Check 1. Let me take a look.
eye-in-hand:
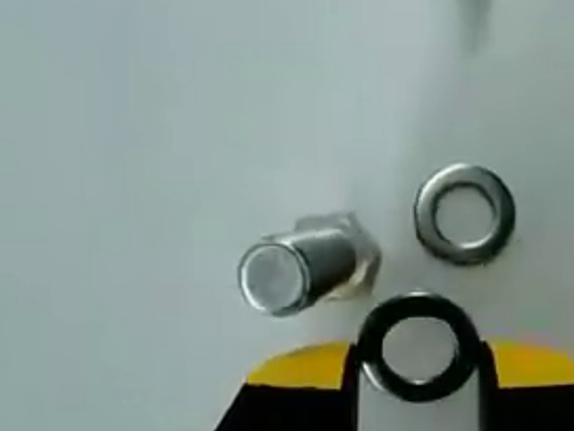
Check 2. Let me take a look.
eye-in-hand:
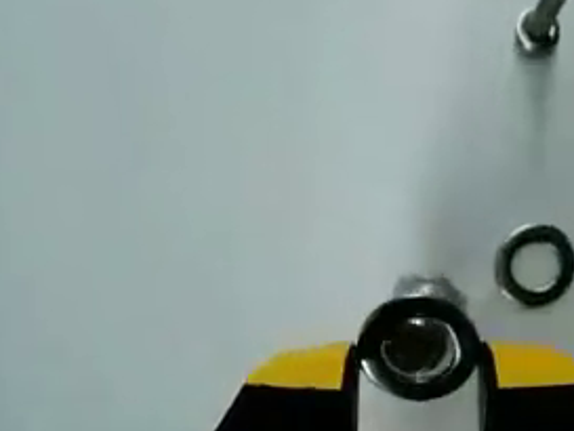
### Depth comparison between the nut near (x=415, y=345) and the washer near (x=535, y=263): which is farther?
washer

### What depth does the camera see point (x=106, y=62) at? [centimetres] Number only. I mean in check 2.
26.0

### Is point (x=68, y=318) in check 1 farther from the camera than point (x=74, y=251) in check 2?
No.

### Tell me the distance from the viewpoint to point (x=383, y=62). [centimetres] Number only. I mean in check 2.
19.4

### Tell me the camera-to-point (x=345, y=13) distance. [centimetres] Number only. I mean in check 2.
20.1

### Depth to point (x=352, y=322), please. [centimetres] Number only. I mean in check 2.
20.1

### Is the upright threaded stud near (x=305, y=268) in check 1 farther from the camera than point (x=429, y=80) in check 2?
No.

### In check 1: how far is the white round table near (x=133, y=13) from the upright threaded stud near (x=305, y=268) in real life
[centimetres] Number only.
17.2

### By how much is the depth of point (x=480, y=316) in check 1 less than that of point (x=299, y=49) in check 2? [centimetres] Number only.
5.8

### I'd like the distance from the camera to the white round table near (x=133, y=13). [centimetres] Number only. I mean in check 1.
20.3

